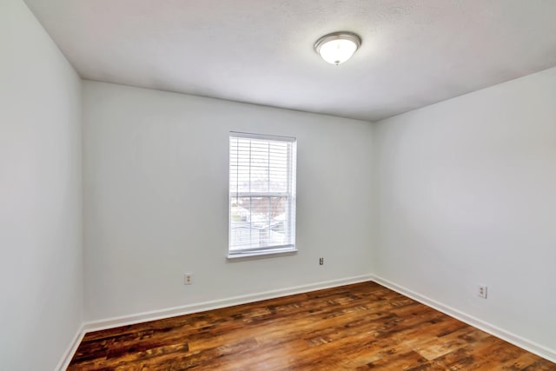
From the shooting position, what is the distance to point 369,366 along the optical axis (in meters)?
2.07

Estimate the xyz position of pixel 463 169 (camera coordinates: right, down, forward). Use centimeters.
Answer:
(203, -17, 287)

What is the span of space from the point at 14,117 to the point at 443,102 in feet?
12.4

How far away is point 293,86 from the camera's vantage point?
106 inches

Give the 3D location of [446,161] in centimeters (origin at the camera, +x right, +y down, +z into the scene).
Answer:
(196, -28, 304)

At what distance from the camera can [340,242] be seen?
12.7ft

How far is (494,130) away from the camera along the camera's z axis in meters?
2.60

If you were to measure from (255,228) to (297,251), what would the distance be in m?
0.67

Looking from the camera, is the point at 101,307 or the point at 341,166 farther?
the point at 341,166

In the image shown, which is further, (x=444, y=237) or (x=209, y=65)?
(x=444, y=237)

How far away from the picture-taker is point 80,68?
228 cm

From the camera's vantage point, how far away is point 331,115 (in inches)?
148

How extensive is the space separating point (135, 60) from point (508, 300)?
13.1 ft

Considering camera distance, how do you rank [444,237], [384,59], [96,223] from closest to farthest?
[384,59]
[96,223]
[444,237]

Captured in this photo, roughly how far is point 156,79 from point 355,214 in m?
3.12

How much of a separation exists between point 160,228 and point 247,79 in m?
1.79

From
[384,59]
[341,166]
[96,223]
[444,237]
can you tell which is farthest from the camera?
[341,166]

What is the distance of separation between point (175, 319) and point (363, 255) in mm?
2729

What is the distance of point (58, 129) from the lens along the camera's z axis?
1982mm

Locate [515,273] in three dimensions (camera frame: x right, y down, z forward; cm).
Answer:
(221, 82, 244)

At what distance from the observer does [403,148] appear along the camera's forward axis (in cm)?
361

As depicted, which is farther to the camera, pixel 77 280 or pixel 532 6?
pixel 77 280

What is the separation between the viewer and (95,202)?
2.56 m
